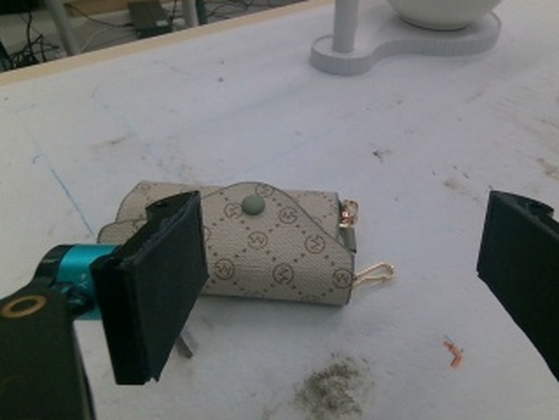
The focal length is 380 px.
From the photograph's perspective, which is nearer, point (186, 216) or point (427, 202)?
point (186, 216)

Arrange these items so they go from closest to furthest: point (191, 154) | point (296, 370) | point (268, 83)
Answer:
1. point (296, 370)
2. point (191, 154)
3. point (268, 83)

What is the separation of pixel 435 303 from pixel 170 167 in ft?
0.57

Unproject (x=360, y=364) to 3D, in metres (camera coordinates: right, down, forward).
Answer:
(0.033, 0.064, 0.153)

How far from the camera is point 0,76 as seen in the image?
13.14 inches

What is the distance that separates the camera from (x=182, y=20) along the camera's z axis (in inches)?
82.91

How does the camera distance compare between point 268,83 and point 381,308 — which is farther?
point 268,83

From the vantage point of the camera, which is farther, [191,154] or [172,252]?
[191,154]

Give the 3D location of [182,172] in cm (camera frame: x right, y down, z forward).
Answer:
(-6.0, -2.3, 24.2)

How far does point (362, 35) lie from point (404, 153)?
0.17m

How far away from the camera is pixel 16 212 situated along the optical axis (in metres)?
0.22

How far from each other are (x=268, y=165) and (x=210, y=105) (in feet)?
0.29

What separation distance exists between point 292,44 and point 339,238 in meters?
0.28

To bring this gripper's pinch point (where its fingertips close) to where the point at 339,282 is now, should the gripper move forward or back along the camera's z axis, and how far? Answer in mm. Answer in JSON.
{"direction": "forward", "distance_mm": 46}

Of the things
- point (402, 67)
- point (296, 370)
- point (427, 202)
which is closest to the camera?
point (296, 370)

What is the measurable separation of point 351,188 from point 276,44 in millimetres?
222

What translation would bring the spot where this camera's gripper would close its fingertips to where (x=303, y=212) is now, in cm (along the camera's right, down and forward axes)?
(-0.8, -0.6, 5.9)

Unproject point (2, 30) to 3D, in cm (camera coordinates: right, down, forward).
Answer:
(-96.7, -62.8, 140.3)

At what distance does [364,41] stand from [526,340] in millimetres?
299

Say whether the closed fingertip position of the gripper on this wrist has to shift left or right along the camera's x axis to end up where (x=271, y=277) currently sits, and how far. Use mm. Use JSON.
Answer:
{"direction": "left", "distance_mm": 22}

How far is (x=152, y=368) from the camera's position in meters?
0.07

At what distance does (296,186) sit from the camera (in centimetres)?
23.1

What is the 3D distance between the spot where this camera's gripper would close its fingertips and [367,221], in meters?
0.10

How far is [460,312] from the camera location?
16.9 cm

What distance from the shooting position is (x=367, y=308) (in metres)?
0.17

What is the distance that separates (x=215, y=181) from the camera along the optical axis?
235 mm

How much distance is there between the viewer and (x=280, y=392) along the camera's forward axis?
14.7 cm
